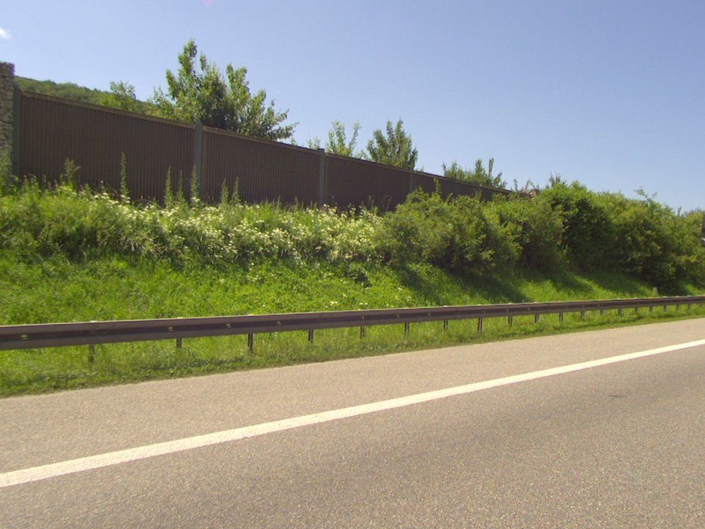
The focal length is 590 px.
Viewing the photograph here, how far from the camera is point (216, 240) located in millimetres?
14530

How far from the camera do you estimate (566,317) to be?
1748cm

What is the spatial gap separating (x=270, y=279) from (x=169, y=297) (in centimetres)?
297

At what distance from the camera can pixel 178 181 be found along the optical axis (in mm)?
16110

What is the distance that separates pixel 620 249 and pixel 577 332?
16.6m

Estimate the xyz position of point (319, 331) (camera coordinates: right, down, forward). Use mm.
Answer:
(-624, 1224, 11090)

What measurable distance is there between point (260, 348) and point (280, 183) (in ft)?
33.8

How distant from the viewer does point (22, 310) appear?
10182mm

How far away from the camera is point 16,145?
1387 centimetres

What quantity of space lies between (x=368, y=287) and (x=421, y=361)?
21.9 ft

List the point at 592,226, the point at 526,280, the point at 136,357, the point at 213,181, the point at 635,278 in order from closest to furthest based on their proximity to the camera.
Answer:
the point at 136,357
the point at 213,181
the point at 526,280
the point at 592,226
the point at 635,278

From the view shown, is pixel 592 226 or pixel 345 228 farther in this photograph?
pixel 592 226

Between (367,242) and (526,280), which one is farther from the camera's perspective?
(526,280)

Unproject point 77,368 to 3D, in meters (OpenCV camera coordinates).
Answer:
(-3.74, 1.36, 7.84)

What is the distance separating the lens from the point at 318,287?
15.2 m

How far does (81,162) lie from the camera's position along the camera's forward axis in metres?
14.9

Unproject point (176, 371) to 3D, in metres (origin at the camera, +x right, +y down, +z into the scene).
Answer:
(-2.50, 1.47, 8.27)

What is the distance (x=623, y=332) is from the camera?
15470mm

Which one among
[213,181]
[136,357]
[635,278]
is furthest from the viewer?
[635,278]

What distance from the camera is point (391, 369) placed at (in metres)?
9.08

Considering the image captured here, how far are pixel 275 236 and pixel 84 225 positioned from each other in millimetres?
4871

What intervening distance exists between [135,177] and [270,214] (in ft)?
12.5
